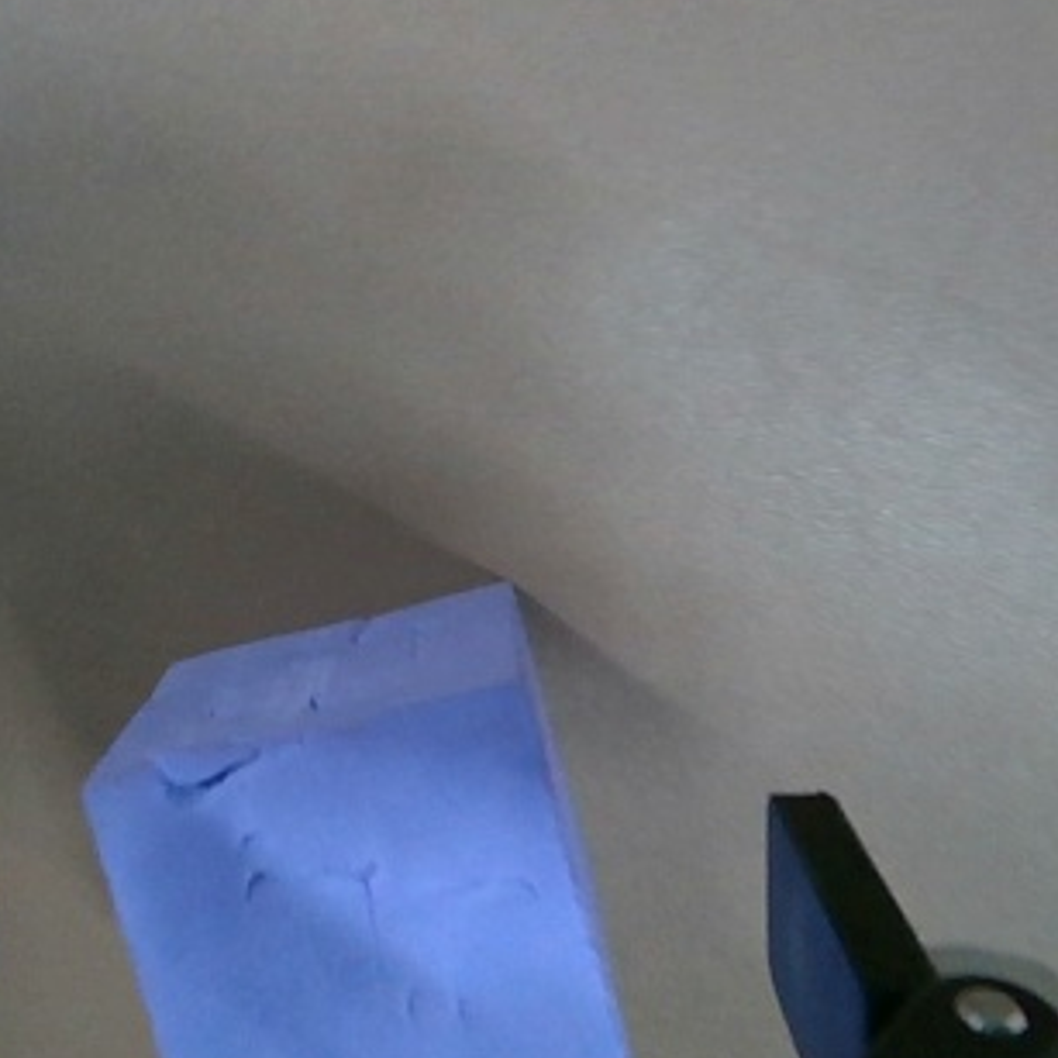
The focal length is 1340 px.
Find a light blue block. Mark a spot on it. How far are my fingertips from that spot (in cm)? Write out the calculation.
Where the fingertips would meet: pixel (378, 821), depth ≈ 16.4 cm
Light blue block: pixel (332, 815), depth ≈ 17.6 cm
Ahead = object depth − fingertip depth = 17.6 − 16.4 = 1.2 cm
Right of the fingertips ≈ -0.7 cm
Down from the fingertips ≈ 0.3 cm
Distance = √(ahead² + right² + down²) = √(1.2² + (-0.7)² + 0.3²) = 1.4 cm
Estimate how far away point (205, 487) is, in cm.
23.4
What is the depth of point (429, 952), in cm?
17.6
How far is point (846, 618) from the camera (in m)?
0.234
